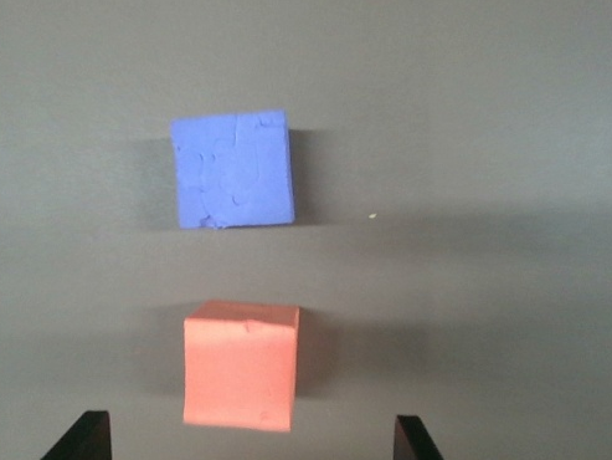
camera-to-pixel (x=553, y=434) distance:
325mm
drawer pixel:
drawer not visible
pixel of the orange block:
(x=241, y=364)
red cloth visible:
0
